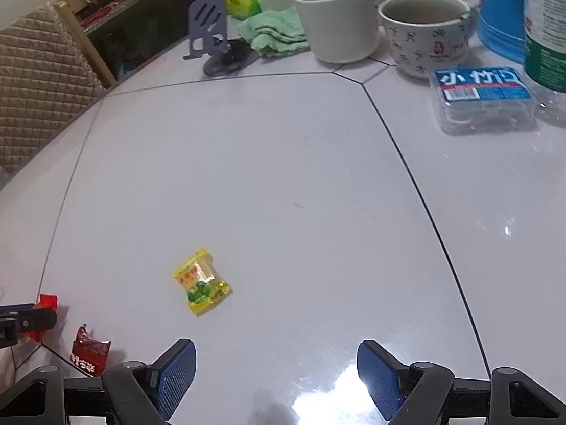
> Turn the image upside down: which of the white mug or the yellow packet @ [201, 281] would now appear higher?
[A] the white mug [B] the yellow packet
[B] the yellow packet
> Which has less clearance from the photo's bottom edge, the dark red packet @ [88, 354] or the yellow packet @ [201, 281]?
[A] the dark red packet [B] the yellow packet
[A] the dark red packet
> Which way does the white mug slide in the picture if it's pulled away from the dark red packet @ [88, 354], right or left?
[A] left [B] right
[B] right
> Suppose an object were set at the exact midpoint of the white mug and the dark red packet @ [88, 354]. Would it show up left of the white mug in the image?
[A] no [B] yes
[B] yes
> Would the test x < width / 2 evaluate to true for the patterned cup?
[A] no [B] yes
[A] no
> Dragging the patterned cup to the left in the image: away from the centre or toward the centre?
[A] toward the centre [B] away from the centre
[A] toward the centre
